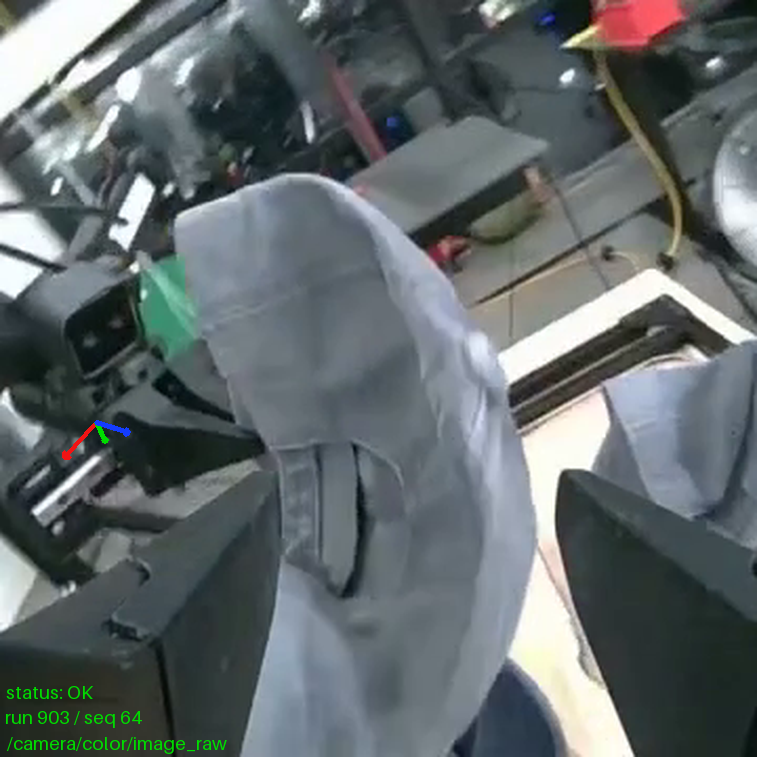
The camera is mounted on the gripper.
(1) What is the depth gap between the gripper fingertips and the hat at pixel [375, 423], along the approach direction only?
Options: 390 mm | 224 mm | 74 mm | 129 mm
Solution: 129 mm
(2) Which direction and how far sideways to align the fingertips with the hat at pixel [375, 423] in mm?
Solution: 7 mm to the left
